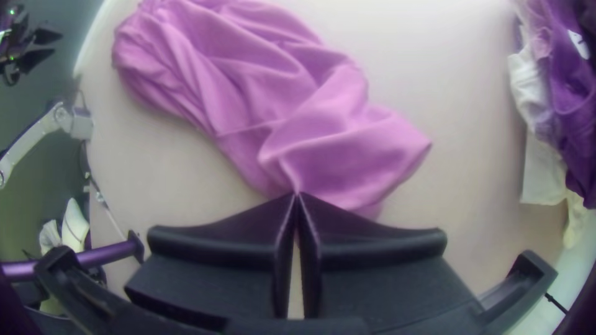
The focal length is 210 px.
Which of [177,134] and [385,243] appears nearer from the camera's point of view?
[385,243]

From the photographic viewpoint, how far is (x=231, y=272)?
0.120ft

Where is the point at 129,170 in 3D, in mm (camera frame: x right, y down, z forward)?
(-274, 46, 263)

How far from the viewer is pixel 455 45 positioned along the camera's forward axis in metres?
0.152

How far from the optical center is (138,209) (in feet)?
0.834

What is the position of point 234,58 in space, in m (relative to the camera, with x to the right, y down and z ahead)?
(-0.056, -0.074, 0.172)

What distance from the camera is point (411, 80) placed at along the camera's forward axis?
0.165 meters

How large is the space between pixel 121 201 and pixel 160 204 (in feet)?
0.445

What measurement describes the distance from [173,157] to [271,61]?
0.567ft

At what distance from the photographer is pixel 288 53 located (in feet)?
0.525

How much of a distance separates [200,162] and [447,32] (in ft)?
0.977

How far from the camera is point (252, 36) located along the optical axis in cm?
16.4

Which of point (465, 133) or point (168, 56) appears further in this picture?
point (168, 56)

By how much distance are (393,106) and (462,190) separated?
101mm

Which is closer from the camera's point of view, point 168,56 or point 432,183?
point 432,183

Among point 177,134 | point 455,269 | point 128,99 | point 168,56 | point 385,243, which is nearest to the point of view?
point 385,243

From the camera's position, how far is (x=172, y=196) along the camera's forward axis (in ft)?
0.755

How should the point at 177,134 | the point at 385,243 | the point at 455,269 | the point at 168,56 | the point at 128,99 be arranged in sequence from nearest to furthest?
the point at 385,243 → the point at 455,269 → the point at 168,56 → the point at 177,134 → the point at 128,99

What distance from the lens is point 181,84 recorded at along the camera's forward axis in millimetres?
188

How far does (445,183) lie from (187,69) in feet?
0.865

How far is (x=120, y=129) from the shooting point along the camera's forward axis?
0.914 ft

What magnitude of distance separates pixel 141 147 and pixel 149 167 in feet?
0.118

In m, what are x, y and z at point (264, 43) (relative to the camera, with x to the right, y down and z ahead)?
(-0.028, -0.081, 0.161)
